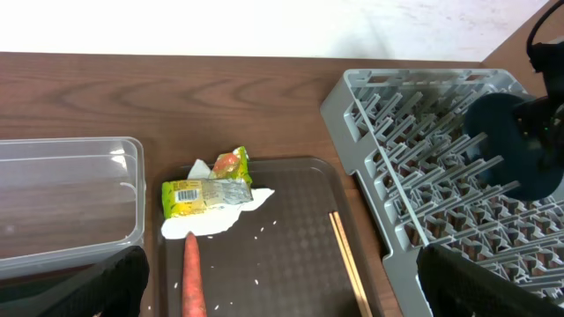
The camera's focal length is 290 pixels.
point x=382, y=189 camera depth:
0.456 m
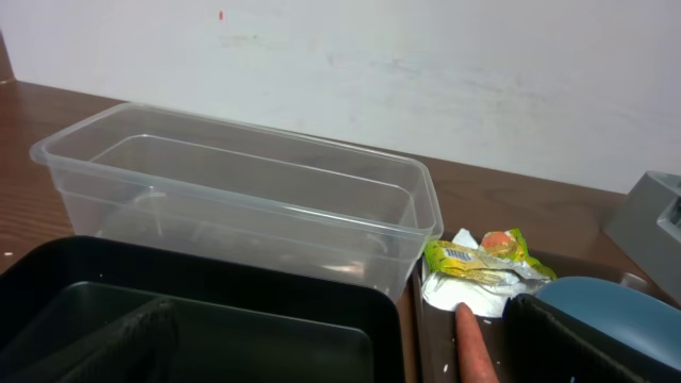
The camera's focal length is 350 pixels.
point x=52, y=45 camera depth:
0.560 m
